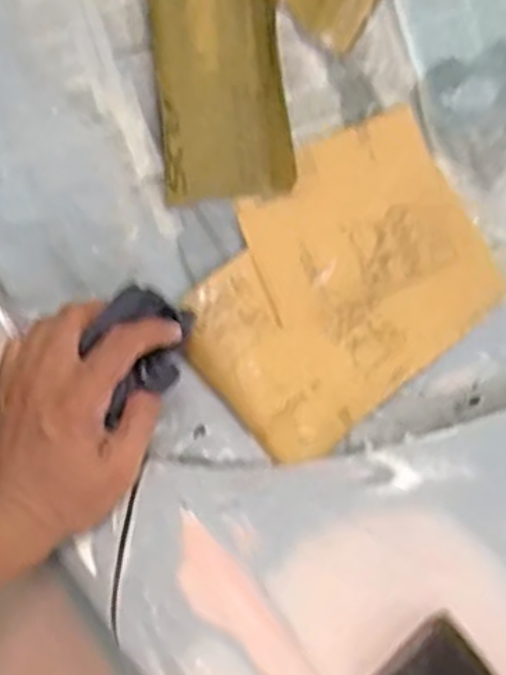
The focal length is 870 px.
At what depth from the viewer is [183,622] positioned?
53.0cm

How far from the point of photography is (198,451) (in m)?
0.570

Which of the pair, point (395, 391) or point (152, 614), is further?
point (395, 391)

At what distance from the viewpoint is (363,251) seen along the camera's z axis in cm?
62.4

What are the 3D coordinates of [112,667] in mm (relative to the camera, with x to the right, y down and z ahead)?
(-93, 222, 557)

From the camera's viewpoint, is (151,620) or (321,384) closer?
(151,620)

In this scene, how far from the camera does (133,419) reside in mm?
518

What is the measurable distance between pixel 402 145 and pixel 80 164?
0.221 m

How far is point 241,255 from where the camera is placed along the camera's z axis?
607 mm

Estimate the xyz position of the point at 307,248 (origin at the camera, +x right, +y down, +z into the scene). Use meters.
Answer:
(0.034, -0.059, 0.613)

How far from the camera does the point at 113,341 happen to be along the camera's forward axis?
19.99 inches

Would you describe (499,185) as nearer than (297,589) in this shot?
No

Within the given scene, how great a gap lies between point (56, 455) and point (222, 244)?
0.652ft

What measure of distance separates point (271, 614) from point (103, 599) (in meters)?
0.106

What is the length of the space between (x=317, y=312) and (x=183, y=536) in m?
0.181

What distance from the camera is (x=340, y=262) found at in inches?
24.37

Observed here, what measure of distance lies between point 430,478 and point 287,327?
5.33 inches

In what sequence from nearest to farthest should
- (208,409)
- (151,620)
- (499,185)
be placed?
1. (151,620)
2. (208,409)
3. (499,185)

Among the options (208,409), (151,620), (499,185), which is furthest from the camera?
(499,185)

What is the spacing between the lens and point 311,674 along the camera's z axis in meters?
0.533

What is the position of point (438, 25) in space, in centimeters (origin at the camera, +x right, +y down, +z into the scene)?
(12.2, -21.1, 65.0)

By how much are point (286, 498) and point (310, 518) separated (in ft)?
0.064

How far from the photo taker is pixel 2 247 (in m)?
0.568
